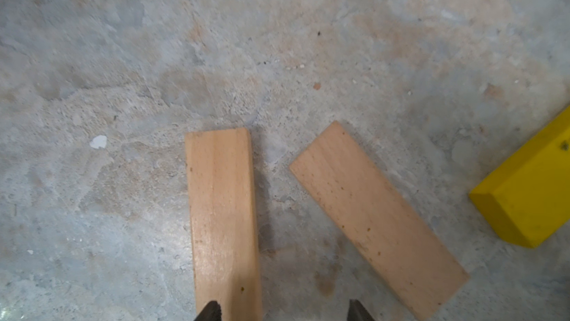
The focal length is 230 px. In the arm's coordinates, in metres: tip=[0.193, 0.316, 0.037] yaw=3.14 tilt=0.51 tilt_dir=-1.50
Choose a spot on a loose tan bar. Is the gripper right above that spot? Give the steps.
Loose tan bar: at (223, 227)
Spot straight below the gripper: (283, 285)
Offset right in the image ≈ -0.027 m
Offset up in the image ≈ 0.029 m
Image right, in the arm's axes = (cos(yaw), sin(yaw)) = (cos(3.14), sin(3.14)) = (-1.000, 0.002)
Image up, in the arm's axes = (-sin(yaw), cos(yaw)) = (-0.002, -1.000)
Move = offset right · image right + offset up · image up = -0.027 · (-1.000, 0.002) + 0.029 · (-0.002, -1.000) = (0.027, -0.029) m
Goal = tip + move = (0.193, 0.316) + (0.027, -0.029) = (0.220, 0.287) m
Length of the move = √(0.027² + (-0.029)²) = 0.040 m
Lined up (within 0.02 m)? 0.040 ≥ 0.02, so no
